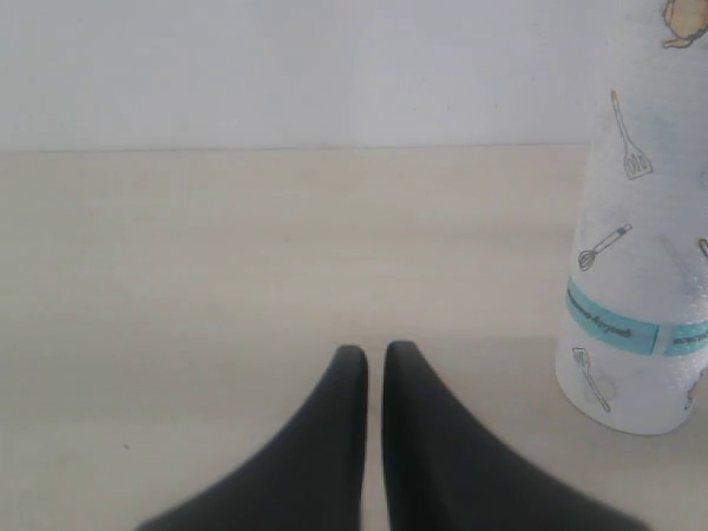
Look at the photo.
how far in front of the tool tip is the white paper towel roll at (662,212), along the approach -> approximately 0.152 metres
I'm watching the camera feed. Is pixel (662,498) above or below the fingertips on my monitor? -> below
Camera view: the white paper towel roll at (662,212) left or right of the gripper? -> right
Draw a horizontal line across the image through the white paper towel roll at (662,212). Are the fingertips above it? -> no
